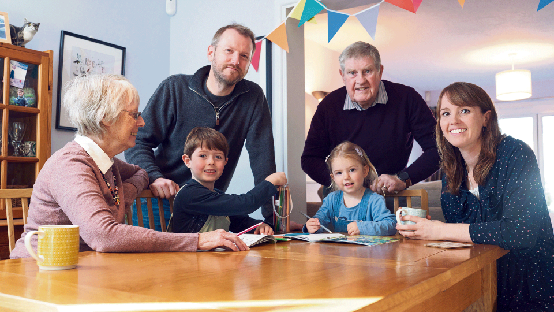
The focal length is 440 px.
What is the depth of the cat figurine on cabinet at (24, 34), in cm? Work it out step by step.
Opposite edges: (9, 24), (39, 24)
Actual size ≈ 17.1 cm
Size in pixels = 39 − 9 = 30 px
Depth = focal length × actual size / size in pixels = 440 × 17.1 / 30 = 250.8 cm
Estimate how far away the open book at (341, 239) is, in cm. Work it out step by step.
Opposite edges: (284, 234), (394, 241)
Actual size ≈ 35.7 cm
Size in pixels = √((394 − 284)² + (241 − 234)²) = 110 px
Depth = focal length × actual size / size in pixels = 440 × 35.7 / 110 = 142.8 cm
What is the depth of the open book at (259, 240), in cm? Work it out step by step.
Opposite edges: (240, 239), (276, 240)
Actual size ≈ 10.8 cm
Size in pixels = √((276 − 240)² + (240 − 239)²) = 36 px
Depth = focal length × actual size / size in pixels = 440 × 10.8 / 36 = 132.0 cm
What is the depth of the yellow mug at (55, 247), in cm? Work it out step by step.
Opposite edges: (24, 244), (79, 244)
Actual size ≈ 10.8 cm
Size in pixels = 79 − 24 = 55 px
Depth = focal length × actual size / size in pixels = 440 × 10.8 / 55 = 86.4 cm
